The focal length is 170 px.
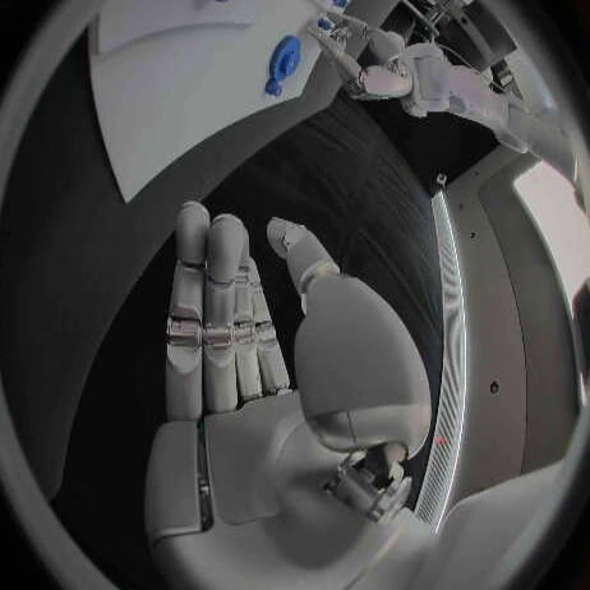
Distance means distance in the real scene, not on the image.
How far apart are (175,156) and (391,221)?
149.4cm

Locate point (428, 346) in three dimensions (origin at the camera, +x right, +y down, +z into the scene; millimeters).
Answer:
(1101, 342, 1141)

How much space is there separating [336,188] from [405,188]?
4.184 feet

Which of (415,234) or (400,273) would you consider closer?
(400,273)

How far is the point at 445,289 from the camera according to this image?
1.535 metres

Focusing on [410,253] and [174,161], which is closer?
[174,161]

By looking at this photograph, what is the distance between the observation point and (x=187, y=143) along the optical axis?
0.136 metres

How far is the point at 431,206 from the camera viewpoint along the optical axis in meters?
1.986

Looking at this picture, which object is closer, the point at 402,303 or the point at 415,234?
the point at 402,303

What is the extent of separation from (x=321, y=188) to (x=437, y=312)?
4.730ft

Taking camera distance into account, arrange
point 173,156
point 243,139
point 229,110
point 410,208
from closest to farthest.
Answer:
point 173,156
point 229,110
point 243,139
point 410,208

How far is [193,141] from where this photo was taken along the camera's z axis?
142 millimetres

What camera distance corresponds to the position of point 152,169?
0.114 m

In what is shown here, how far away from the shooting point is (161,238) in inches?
7.67

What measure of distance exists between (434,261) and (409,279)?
2.668 ft

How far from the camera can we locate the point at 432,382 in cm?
108.4

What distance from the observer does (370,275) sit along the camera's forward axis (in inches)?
38.33

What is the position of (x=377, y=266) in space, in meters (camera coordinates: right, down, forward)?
(0.529, -0.147, 1.021)

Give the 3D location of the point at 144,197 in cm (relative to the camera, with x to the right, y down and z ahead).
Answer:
(-16.2, -8.5, 13.0)

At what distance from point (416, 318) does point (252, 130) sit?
1.402 meters

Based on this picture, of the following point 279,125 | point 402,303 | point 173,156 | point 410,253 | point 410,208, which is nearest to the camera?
point 173,156

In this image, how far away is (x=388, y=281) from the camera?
104.6 centimetres

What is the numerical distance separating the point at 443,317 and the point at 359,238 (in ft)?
4.293
